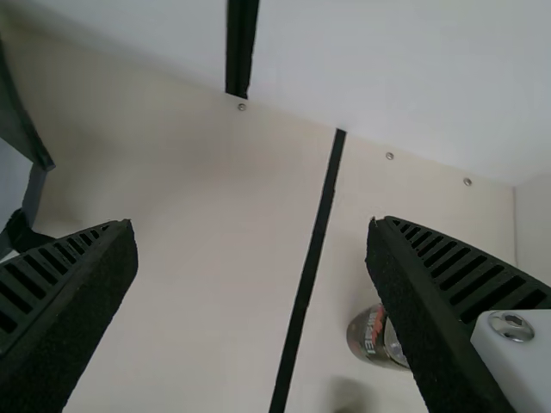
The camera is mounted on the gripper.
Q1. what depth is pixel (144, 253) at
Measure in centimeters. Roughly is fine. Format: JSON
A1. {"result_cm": 44}

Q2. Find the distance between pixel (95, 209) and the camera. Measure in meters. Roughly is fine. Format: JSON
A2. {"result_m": 0.45}

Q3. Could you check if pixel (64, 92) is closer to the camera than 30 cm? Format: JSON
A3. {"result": false}

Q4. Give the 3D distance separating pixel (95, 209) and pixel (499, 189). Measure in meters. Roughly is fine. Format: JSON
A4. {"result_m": 0.64}

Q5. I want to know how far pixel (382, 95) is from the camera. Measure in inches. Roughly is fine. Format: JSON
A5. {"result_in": 19}

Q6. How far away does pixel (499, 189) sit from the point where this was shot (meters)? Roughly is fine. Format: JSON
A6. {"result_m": 0.57}

